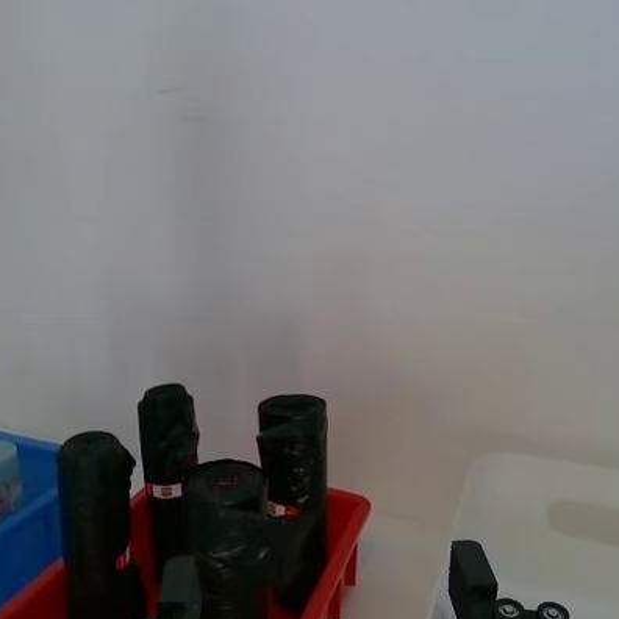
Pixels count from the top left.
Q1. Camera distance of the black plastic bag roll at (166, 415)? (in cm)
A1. 42.8 centimetres

